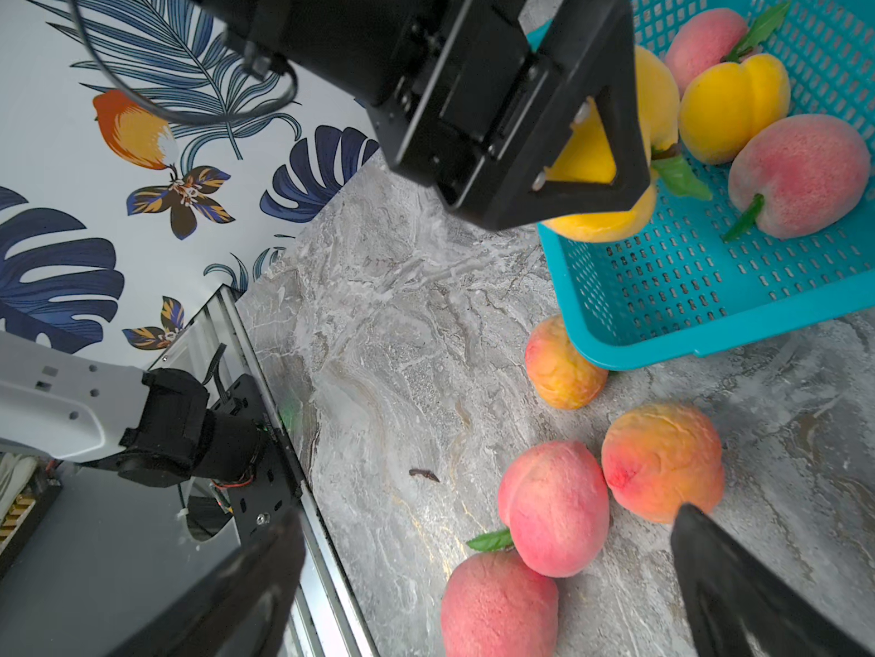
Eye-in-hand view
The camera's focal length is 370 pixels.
required lateral move for the orange-pink peach: right
depth at the orange-pink peach (m): 0.218
